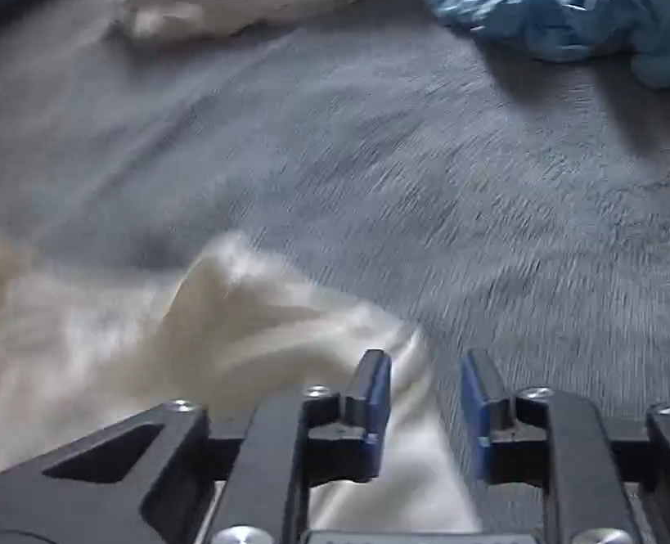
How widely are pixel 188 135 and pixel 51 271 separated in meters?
0.117

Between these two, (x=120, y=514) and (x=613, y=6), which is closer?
(x=120, y=514)

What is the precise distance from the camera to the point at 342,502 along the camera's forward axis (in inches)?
6.91

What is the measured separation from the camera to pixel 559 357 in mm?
188

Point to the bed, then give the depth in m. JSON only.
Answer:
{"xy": [658, 249], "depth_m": 0.203}

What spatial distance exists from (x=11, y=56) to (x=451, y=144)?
0.636 m

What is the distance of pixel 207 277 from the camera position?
0.233 meters

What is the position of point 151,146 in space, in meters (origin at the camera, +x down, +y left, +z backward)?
(-0.075, 0.115, -0.362)

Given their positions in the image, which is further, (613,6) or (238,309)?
(613,6)

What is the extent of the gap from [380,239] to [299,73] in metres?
0.173

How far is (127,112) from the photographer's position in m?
0.412

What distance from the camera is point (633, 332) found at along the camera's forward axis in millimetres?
184

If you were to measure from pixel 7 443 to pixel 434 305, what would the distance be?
0.607 ft

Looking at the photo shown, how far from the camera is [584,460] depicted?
2.92 inches

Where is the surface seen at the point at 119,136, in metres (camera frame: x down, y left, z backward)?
(-0.088, 0.147, -0.388)

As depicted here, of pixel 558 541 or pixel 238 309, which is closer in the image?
pixel 558 541

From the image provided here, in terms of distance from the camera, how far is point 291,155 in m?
0.312

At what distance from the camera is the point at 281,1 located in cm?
43.0
